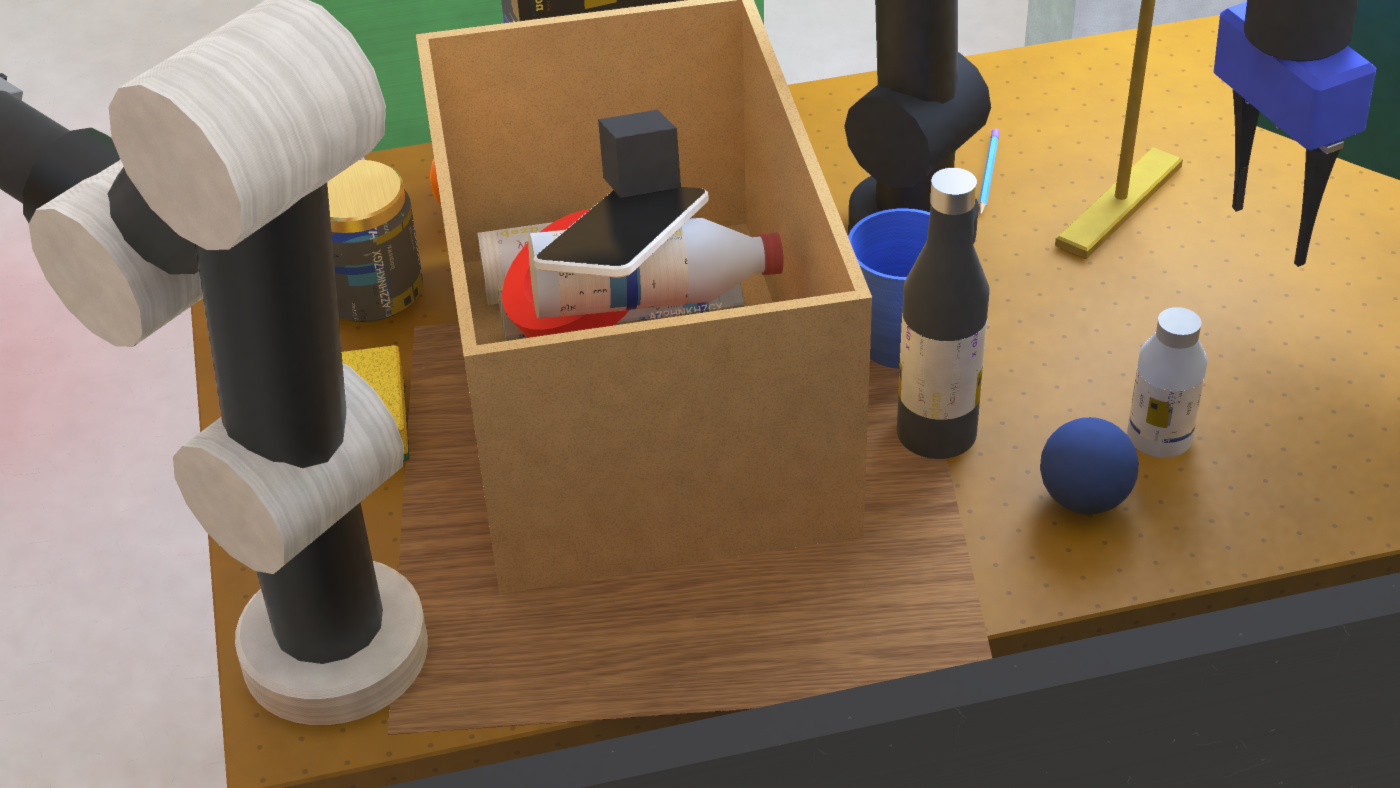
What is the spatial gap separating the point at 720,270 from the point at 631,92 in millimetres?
237

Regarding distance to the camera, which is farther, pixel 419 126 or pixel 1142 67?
pixel 419 126

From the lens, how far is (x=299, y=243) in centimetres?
104.0

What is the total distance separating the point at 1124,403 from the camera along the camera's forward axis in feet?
4.90

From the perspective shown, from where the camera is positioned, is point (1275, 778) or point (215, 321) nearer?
point (1275, 778)

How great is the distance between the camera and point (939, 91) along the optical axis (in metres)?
1.53

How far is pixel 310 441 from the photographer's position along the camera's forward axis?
1.15 meters

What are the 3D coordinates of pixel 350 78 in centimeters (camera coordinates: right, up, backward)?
(-17.8, 16.0, -100.0)

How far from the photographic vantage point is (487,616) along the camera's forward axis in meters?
1.35

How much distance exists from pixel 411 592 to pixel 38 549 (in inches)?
47.72

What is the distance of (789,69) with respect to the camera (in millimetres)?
3096

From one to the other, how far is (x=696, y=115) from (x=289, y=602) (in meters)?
0.56

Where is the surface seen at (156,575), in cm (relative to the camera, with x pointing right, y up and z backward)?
(-64.5, -21.5, -233.7)

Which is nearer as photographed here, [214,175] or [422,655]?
[214,175]

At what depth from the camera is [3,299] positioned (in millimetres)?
2732

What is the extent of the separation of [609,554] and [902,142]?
0.42m

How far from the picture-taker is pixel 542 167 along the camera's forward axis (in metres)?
1.59
